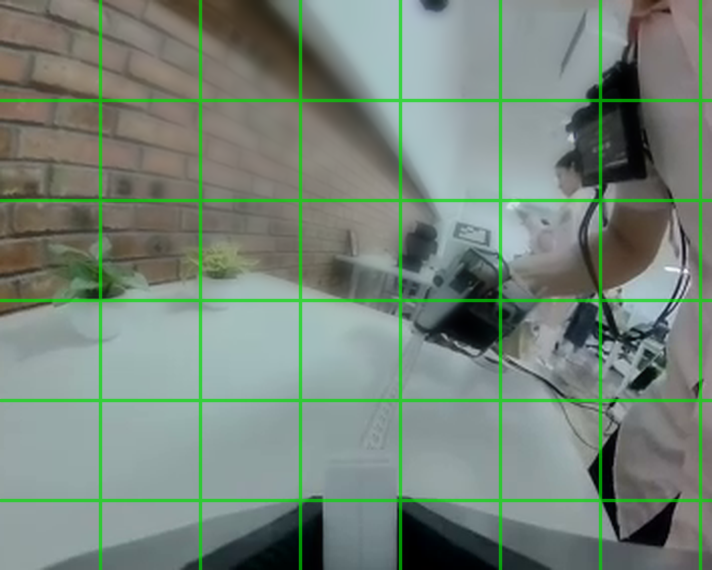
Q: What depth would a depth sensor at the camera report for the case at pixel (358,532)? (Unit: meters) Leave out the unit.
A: 0.076
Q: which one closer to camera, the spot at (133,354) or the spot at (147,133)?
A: spot at (133,354)
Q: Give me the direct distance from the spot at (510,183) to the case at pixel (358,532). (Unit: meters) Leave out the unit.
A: 4.692
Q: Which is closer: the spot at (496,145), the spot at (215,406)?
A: spot at (215,406)
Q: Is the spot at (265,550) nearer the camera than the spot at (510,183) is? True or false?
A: True.
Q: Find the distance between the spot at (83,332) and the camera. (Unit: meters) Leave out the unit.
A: 0.194
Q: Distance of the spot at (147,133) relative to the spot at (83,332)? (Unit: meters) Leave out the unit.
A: 0.496
